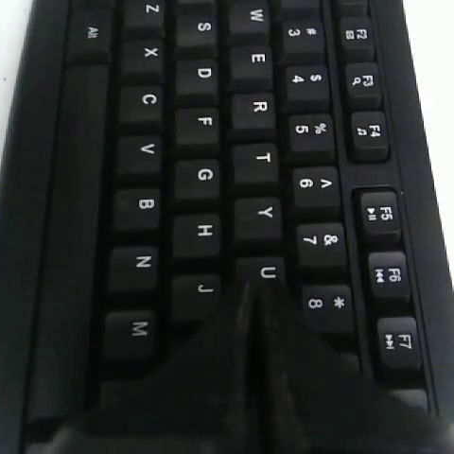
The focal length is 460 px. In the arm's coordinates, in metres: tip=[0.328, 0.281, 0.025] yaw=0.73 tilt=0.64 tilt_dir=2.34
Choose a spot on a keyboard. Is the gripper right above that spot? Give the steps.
Keyboard: pixel (200, 146)
Where the gripper would land: (254, 339)
Gap right in the picture ≈ -0.019 m
Gap up in the picture ≈ 0.061 m
Picture right, in the arm's axes = (cos(yaw), sin(yaw)) = (cos(0.73), sin(0.73)) = (0.745, 0.667)
Picture up, in the arm's axes = (-sin(yaw), cos(yaw)) = (-0.667, 0.745)
Move = gap right × picture right + gap up × picture up = -0.019 × (0.745, 0.667) + 0.061 × (-0.667, 0.745) = (-0.055, 0.033) m
Target = tip + move = (0.328, 0.281) + (-0.055, 0.033) = (0.273, 0.314) m
Length of the move = √((-0.055)² + 0.033²) = 0.064 m
Lined up (within 0.02 m)? 0.064 ≥ 0.02, so no
